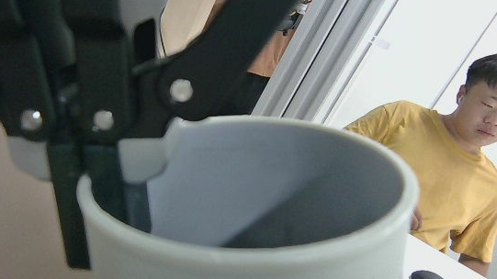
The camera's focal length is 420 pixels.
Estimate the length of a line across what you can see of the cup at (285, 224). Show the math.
Real size ~ 6.9 cm
Edge pixels: (85, 224), (408, 224)
Apparent size = 408 - 85 = 323 px
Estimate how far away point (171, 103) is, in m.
0.099
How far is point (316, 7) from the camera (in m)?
0.429
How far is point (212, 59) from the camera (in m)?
0.092
